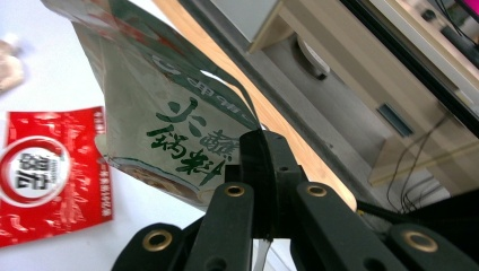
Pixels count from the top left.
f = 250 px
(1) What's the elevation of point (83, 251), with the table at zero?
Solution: Its height is 0.0 inches.
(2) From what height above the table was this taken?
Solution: The camera is at 12.9 inches.
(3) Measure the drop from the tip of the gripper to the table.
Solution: I'd estimate 9.6 inches.
